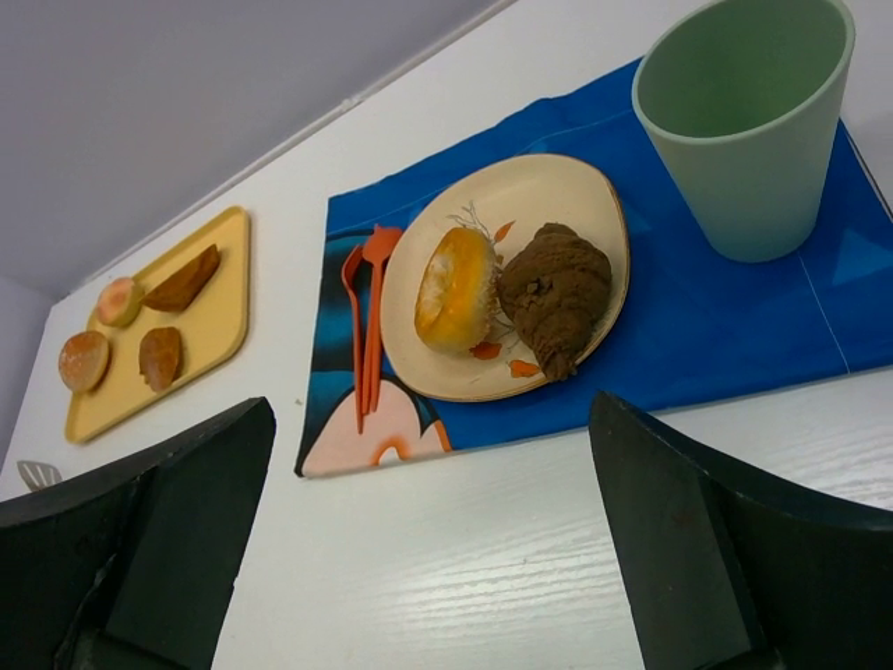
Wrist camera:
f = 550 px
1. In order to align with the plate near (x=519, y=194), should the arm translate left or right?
right
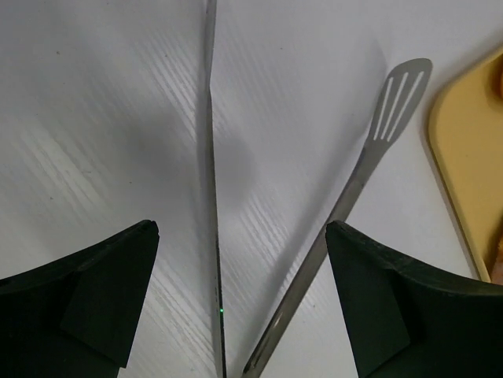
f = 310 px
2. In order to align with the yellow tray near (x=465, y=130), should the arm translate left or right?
right
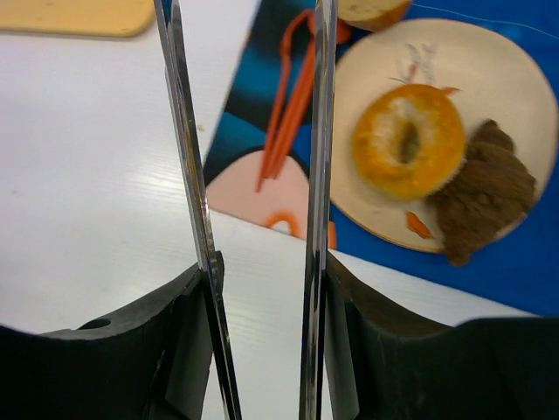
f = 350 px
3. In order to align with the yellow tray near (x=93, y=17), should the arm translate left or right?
left
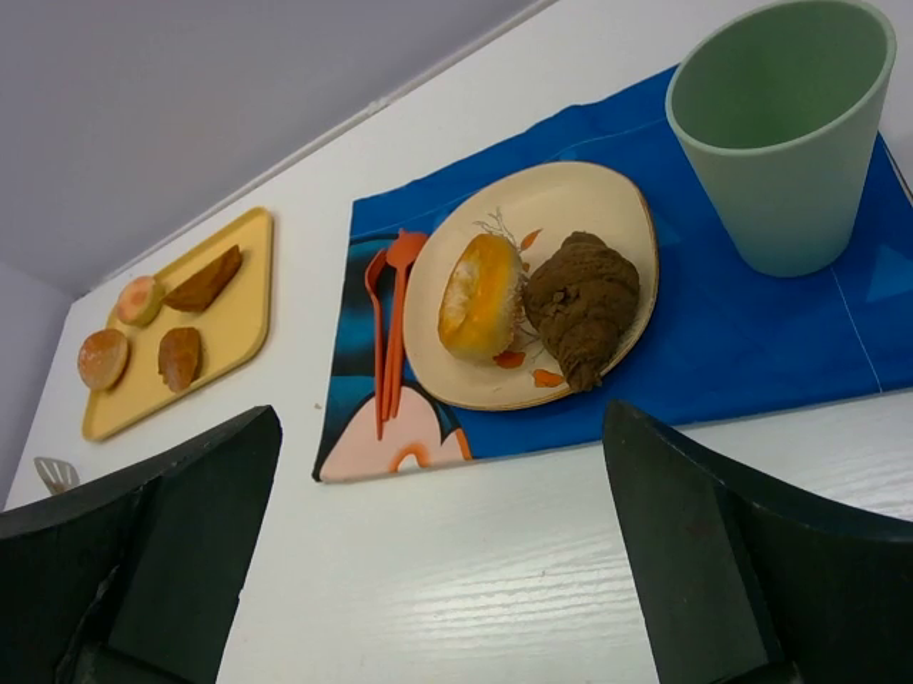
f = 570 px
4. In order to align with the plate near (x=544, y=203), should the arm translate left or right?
right
